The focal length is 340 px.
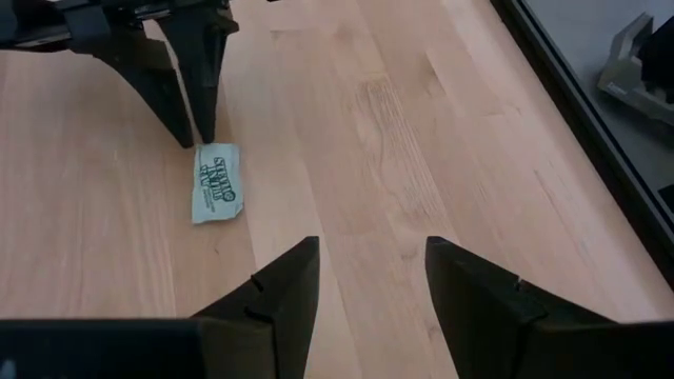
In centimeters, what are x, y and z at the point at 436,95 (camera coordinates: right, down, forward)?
(8.6, -8.5, 30.2)

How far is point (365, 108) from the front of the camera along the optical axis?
0.916ft

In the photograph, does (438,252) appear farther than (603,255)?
No

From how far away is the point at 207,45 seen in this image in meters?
0.208

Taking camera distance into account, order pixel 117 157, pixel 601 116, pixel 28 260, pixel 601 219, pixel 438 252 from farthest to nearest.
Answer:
pixel 601 116, pixel 601 219, pixel 117 157, pixel 28 260, pixel 438 252

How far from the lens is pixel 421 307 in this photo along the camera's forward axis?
0.718 feet

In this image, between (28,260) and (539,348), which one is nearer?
(539,348)

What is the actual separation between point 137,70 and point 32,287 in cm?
13.3

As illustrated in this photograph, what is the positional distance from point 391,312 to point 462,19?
31.0 centimetres

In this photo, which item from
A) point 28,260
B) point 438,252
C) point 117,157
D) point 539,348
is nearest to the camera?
point 539,348

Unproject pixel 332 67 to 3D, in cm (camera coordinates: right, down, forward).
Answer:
(-0.6, -10.6, 29.2)

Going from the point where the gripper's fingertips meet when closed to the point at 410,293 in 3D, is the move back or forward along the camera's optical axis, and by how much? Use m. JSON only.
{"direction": "forward", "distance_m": 0.112}

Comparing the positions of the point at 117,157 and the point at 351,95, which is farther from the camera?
the point at 351,95

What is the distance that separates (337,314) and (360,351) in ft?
0.081

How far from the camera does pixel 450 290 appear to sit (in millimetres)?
87

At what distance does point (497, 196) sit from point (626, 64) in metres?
1.884

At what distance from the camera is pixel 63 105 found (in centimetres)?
23.1

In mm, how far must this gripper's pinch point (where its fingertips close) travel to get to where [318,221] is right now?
123

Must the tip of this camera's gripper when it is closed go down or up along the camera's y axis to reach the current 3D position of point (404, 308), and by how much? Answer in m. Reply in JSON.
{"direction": "down", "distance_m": 0.056}

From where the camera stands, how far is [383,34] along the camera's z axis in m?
0.323

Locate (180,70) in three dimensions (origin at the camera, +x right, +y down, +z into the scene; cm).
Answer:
(-9.4, -7.2, 20.1)

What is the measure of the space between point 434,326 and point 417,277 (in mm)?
32

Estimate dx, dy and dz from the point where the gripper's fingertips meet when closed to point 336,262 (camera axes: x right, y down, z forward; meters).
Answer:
(-0.012, 0.028, 0.111)

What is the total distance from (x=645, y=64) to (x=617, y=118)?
10.28 inches

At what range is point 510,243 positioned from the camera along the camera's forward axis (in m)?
0.252

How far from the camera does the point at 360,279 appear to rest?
21.9 centimetres

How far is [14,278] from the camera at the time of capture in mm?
183
